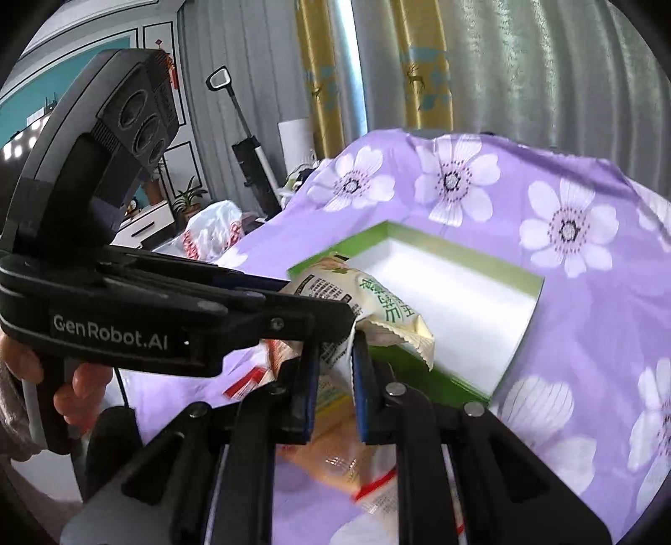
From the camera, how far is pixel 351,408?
206 mm
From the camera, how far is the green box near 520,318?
281 mm
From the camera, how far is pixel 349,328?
107 mm
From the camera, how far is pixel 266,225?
623 mm
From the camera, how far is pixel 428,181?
558 mm
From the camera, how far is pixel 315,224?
584 mm
